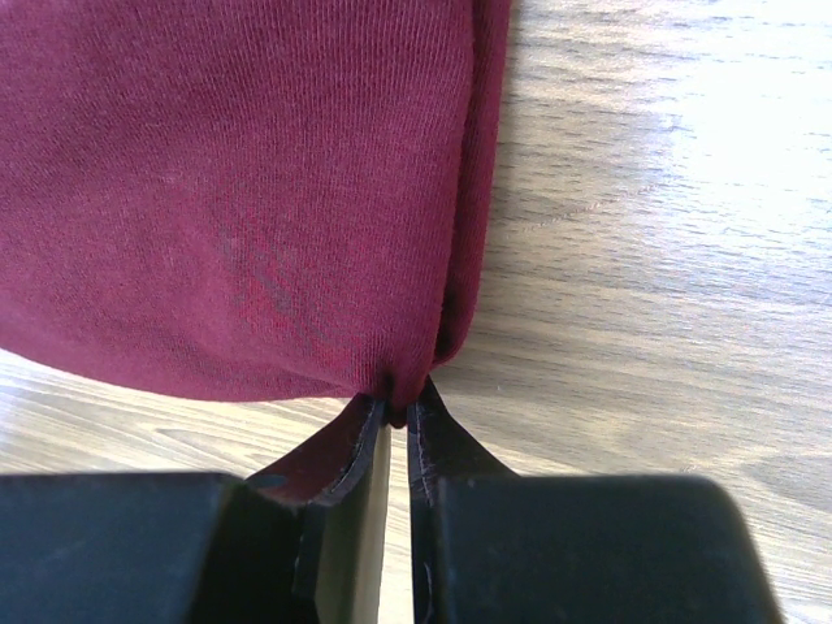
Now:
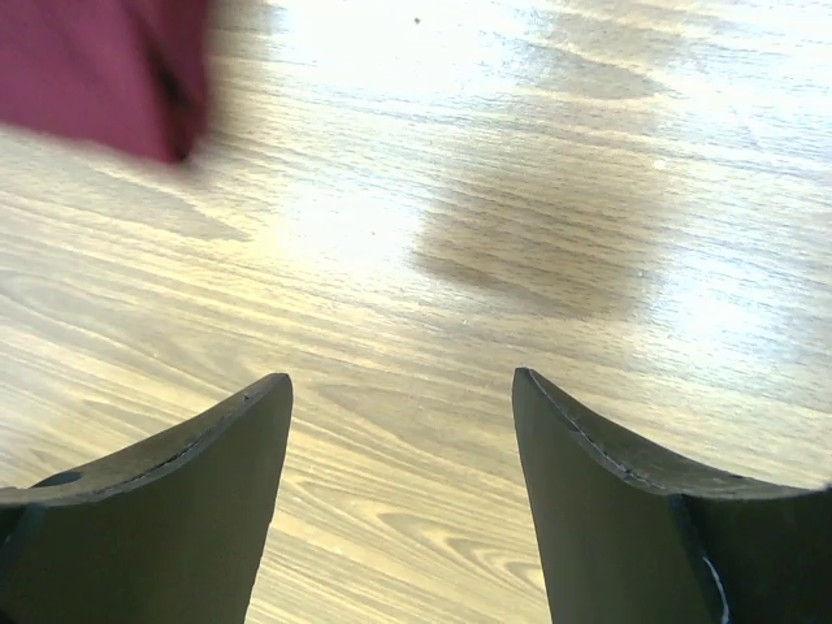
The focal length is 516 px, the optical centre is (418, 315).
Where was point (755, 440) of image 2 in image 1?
out of view
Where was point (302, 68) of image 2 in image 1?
out of view
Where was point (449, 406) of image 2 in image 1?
hidden
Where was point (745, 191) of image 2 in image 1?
out of view
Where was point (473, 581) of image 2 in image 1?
hidden
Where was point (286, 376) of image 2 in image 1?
moved
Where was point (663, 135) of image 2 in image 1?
out of view
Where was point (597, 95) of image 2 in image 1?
out of view
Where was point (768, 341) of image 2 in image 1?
out of view
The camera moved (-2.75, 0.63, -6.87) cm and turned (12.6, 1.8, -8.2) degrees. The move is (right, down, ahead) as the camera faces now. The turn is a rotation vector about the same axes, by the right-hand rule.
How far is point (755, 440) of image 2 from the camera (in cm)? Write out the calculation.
Match in image 1: out of view, so can't triangulate
Estimated depth ≈ 17.2 cm
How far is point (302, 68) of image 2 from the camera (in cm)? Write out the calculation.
Match in image 1: out of view, so can't triangulate
Estimated depth ≈ 16.7 cm
